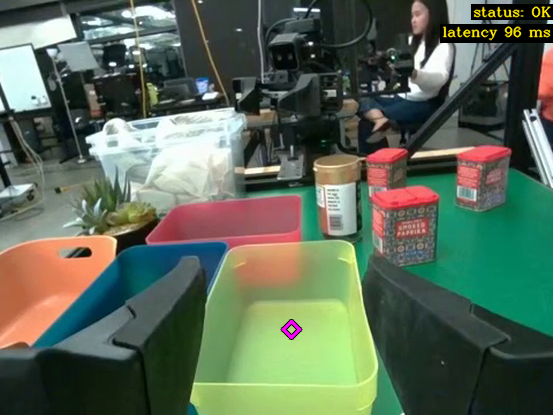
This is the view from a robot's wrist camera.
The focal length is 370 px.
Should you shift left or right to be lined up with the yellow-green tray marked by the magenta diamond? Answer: right
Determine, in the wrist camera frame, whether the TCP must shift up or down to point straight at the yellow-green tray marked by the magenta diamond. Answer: down
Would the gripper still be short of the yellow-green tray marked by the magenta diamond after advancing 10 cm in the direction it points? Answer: yes
